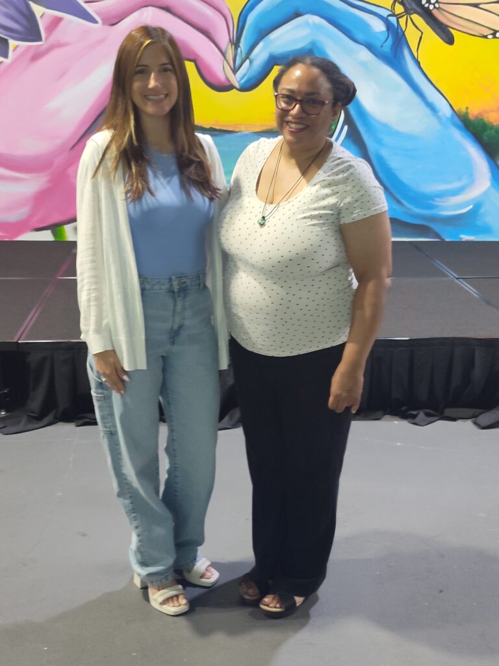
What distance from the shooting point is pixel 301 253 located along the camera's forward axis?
140 cm

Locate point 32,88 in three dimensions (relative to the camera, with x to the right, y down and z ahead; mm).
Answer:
(-1245, -1401, 4234)

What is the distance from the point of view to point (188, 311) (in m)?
1.56

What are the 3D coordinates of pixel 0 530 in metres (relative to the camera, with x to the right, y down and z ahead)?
(-0.69, 0.55, 2.05)

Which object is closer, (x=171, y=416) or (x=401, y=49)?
(x=171, y=416)

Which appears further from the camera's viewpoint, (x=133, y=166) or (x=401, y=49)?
(x=401, y=49)

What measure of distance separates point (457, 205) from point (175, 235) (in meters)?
3.35

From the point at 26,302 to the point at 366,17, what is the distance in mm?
2556

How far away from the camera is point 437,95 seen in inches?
171

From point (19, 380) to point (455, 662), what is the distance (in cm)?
186

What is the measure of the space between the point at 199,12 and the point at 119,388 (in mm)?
3250

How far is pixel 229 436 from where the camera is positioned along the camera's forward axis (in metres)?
2.68

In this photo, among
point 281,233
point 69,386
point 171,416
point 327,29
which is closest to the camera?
point 281,233

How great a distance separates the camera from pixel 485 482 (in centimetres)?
234

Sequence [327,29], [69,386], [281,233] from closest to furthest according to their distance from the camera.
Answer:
[281,233] < [69,386] < [327,29]

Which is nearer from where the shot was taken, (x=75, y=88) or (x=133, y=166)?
(x=133, y=166)

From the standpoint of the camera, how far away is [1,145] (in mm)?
4309

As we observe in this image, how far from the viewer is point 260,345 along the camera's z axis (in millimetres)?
1521

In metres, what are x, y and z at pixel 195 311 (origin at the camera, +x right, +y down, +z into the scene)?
(-0.11, -0.04, 1.57)

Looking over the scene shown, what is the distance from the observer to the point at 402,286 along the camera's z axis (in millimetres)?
3504

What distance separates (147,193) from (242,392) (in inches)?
18.7

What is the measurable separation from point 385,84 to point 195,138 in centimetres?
309

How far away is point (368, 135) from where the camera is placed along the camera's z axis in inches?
172
